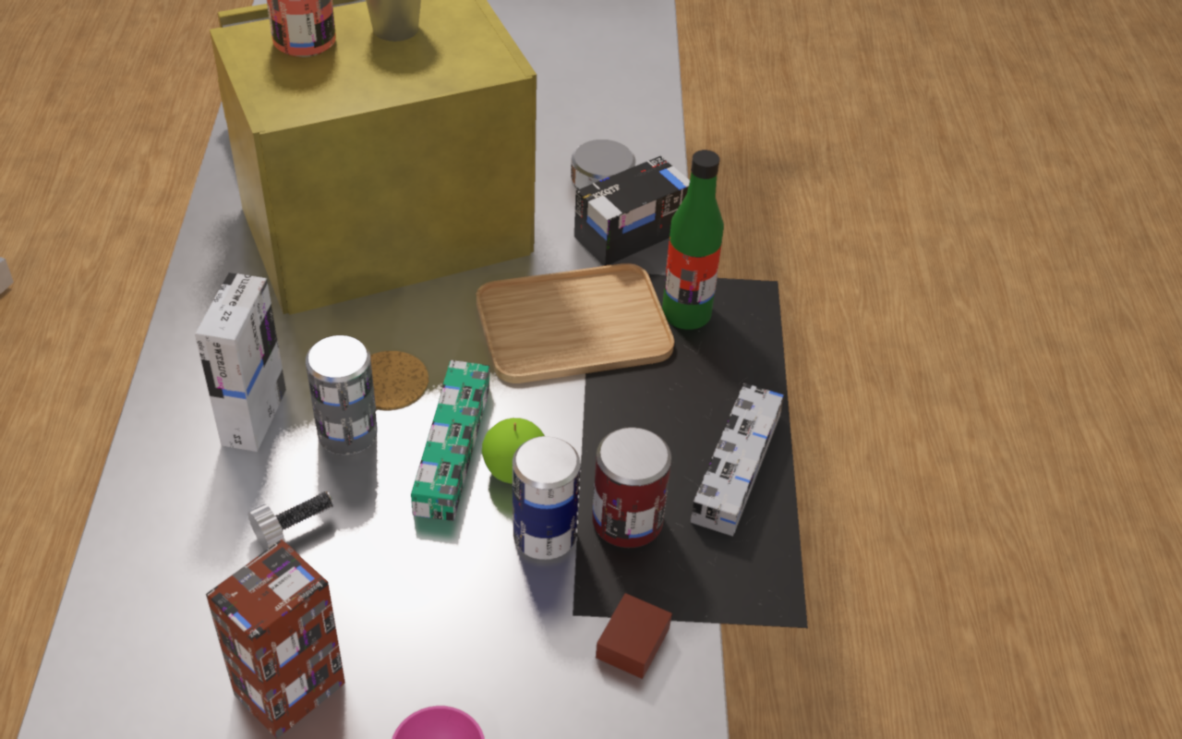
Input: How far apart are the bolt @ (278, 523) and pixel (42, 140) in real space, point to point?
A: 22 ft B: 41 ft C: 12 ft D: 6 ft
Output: D
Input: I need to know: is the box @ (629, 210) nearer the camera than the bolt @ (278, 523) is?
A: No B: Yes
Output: A
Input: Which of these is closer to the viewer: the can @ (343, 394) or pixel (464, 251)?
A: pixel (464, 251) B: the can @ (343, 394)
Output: B
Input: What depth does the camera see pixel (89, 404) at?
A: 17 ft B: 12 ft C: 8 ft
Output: C
